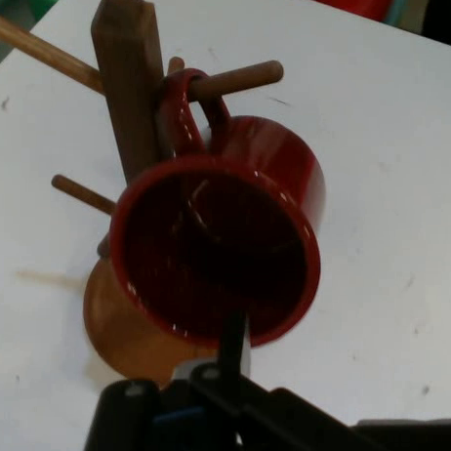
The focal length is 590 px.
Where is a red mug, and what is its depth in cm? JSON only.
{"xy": [212, 233], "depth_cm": 35.3}
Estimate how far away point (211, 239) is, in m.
0.353
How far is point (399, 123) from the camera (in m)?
0.639
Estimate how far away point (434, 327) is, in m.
0.520
